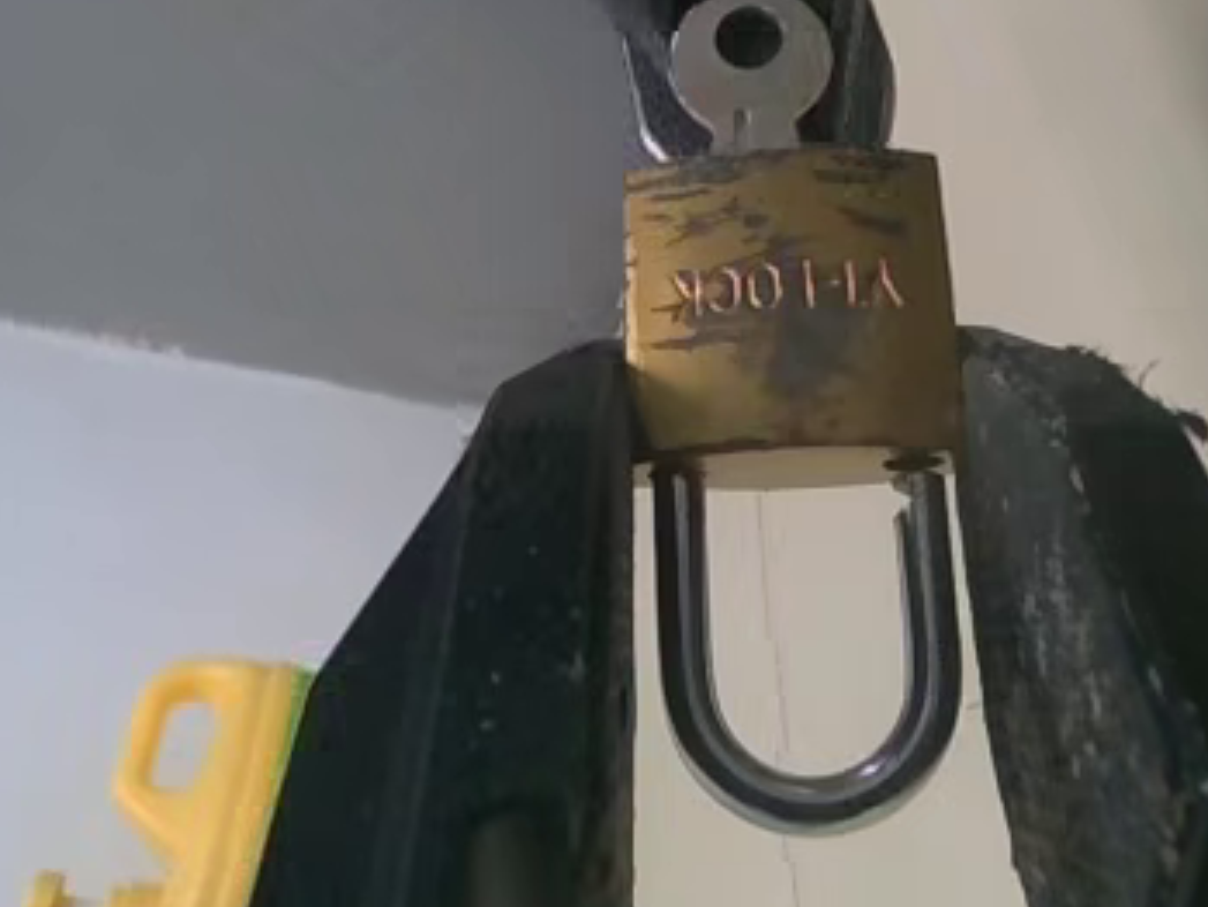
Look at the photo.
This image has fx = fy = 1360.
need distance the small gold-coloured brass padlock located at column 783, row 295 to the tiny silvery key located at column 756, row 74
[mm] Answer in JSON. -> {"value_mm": 26}
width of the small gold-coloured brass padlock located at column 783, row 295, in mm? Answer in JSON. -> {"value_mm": 23}
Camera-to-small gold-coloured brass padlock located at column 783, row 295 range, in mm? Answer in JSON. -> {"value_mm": 96}
